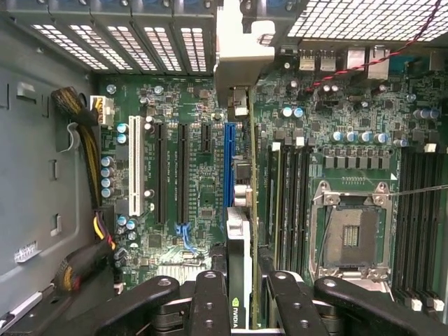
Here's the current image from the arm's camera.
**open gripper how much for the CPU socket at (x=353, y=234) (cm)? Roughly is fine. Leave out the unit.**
8

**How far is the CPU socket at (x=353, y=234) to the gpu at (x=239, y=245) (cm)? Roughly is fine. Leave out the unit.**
17

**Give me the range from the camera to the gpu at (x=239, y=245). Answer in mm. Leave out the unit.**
131

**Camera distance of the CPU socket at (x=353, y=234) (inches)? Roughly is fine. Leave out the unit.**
10

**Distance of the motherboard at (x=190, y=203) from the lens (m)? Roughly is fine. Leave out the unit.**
0.25

